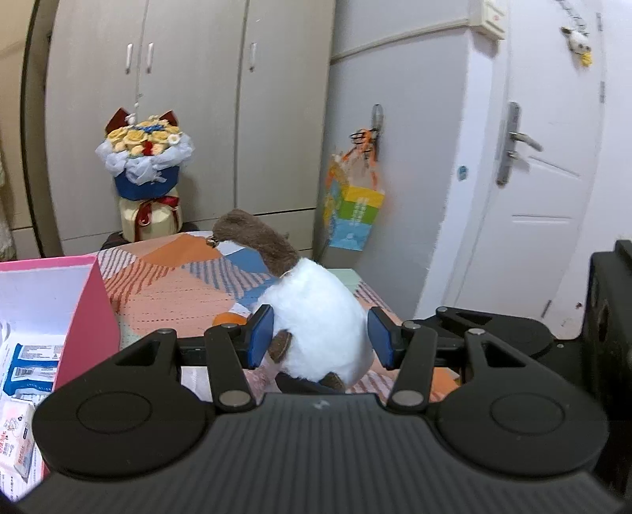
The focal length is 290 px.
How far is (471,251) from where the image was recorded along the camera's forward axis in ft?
2.330

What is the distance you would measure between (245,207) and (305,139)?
0.344 m

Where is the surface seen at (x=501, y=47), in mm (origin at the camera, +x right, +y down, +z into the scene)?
(435, -466, 482)

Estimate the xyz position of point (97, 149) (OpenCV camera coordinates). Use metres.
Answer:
(-0.555, -0.233, 0.556)

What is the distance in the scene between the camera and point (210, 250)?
19.72 inches

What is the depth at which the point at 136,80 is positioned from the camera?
697 millimetres

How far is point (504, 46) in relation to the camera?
481 mm

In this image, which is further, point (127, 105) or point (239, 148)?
point (239, 148)

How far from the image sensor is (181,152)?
67.9 centimetres

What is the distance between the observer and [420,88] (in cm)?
64.2

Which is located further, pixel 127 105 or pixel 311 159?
pixel 311 159

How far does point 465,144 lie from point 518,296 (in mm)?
713

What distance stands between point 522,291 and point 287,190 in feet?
3.312

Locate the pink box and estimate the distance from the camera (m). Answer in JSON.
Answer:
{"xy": [84, 312], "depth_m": 0.188}

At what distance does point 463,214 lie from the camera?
64.7cm

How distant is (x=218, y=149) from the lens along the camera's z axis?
939 mm

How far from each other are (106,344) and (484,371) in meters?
0.313

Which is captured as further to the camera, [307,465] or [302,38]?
[302,38]
